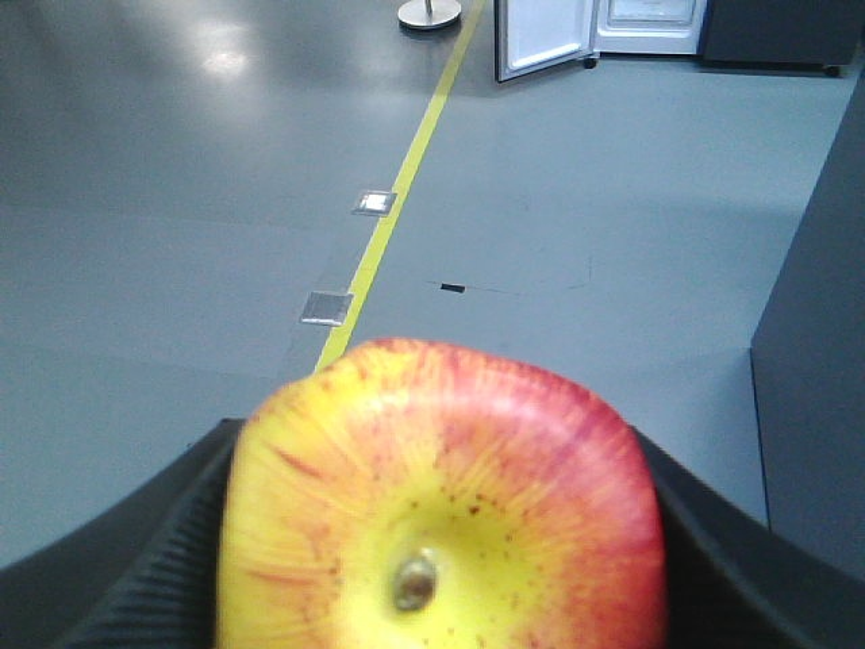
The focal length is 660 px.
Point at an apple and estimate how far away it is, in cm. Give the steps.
Location: (439, 502)
Edge pixels: (227, 494), (654, 494)
Span in pixels = 654 - 227 = 427 px
Real span ≈ 5.9 cm
Distance from the camera = focal length * real span / span in pixels = 660 * 5.9 / 427 = 9.1 cm
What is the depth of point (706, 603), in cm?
8.1
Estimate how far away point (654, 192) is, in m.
1.93
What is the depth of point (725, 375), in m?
1.48
